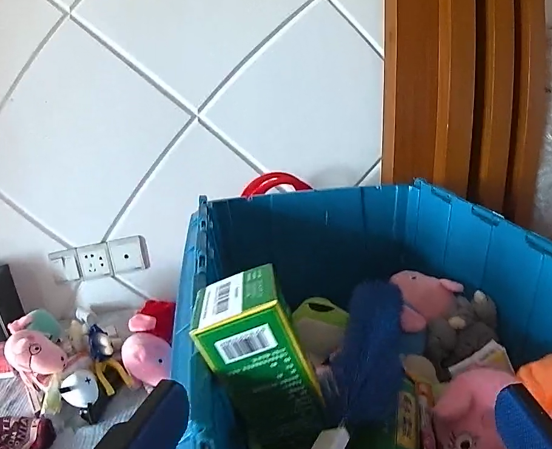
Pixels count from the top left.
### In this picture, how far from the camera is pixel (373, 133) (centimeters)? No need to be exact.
91 centimetres

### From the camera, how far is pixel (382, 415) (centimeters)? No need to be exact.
20 centimetres

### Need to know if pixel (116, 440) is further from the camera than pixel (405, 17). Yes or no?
No

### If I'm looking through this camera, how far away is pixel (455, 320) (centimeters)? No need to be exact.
43 centimetres

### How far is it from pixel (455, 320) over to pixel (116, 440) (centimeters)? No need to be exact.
45 centimetres

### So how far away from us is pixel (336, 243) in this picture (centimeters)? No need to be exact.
66 centimetres

